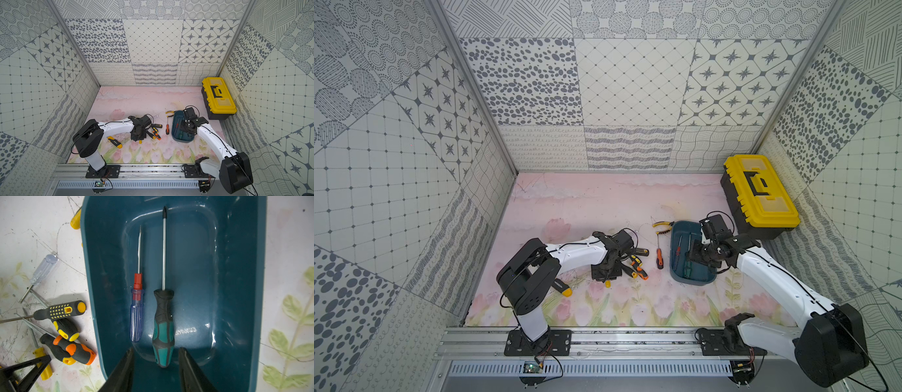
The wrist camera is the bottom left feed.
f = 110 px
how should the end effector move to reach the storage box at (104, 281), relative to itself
left 0.067 m / up 0.036 m / forward 0.072 m
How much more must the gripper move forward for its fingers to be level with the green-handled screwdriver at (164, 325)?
around 0.054 m
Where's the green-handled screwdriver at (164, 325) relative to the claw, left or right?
right
